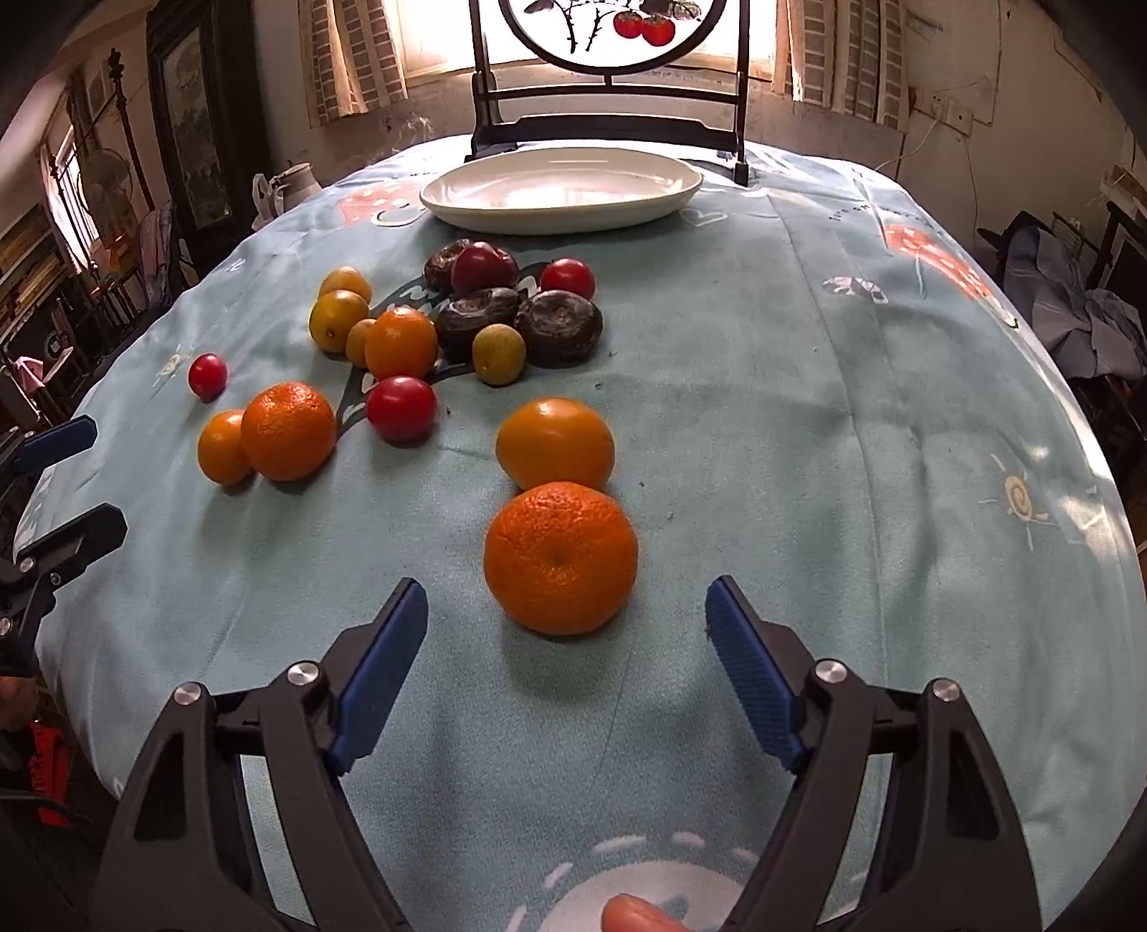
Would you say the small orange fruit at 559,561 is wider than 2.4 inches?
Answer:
no
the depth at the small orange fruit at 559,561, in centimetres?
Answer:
11.4 centimetres
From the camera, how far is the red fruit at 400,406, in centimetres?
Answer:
17.3 centimetres
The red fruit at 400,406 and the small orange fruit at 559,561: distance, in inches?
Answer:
4.1 inches
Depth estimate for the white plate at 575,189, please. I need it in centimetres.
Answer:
37.0 centimetres
